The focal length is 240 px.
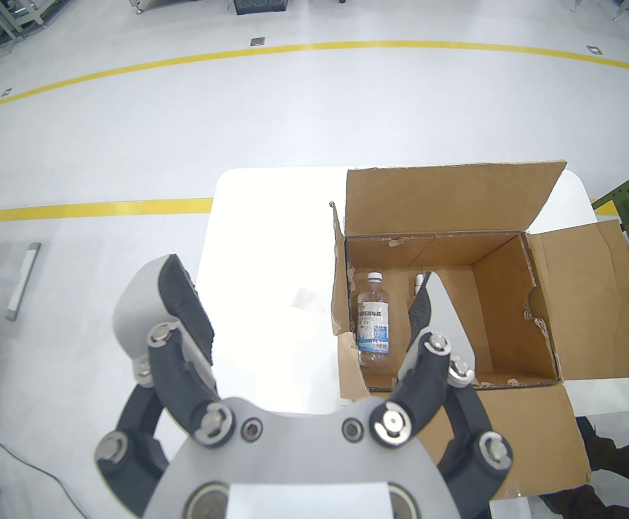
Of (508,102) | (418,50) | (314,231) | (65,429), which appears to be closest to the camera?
(314,231)

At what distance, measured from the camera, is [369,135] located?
1461 mm

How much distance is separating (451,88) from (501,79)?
0.40m

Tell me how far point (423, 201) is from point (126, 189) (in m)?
1.76

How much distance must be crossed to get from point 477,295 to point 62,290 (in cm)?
192.1

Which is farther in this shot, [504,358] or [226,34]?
[226,34]

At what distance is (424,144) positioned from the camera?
141.9cm

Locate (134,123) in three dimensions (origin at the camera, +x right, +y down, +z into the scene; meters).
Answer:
(-1.309, -0.994, 1.619)

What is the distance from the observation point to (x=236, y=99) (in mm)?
1630

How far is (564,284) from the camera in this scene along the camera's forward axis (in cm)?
34.6

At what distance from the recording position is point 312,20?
6.286 feet

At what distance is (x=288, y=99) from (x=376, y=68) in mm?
679

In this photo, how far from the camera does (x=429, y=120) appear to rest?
1.48 m

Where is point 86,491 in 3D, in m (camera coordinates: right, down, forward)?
(-1.031, 1.053, 0.887)

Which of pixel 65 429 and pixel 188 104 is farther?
pixel 188 104

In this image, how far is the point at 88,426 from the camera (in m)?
0.99

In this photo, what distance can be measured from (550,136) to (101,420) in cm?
294.3

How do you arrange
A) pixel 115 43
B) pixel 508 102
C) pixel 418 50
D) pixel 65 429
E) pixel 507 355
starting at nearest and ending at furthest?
pixel 507 355 → pixel 65 429 → pixel 508 102 → pixel 418 50 → pixel 115 43

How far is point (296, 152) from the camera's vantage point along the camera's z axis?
1443 millimetres

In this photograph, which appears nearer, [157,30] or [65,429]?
[65,429]

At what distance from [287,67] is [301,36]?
41.1cm

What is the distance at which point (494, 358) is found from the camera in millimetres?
454

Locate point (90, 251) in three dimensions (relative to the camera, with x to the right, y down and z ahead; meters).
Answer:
(-1.310, -0.049, 1.289)
